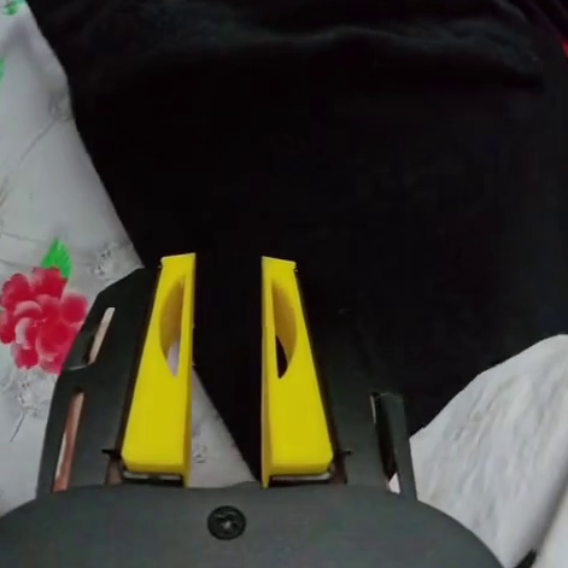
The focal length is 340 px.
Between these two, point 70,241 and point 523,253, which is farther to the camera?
point 523,253

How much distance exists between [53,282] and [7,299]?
0.05m

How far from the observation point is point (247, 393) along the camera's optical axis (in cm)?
24.7

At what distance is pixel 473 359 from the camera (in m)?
0.28

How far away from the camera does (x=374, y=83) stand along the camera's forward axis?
251 millimetres

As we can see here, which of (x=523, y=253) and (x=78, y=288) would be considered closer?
(x=78, y=288)

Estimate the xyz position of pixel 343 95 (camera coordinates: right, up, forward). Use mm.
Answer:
(52, 151, 248)

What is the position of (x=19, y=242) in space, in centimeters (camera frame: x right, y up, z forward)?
(-21.1, 3.1, 21.6)

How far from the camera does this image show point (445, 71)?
0.863ft

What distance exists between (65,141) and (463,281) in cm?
35.6

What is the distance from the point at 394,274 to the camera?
0.26 metres

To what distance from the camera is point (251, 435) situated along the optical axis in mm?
249

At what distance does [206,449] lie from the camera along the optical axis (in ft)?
0.80

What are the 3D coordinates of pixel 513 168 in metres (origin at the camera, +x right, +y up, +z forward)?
(0.235, 0.110, 0.289)

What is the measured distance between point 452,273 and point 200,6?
0.30 meters

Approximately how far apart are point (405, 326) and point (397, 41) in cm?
24.5

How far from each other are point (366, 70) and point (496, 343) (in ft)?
0.88

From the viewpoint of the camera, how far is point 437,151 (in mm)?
269

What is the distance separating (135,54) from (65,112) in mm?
87

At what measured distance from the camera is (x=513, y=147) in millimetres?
289
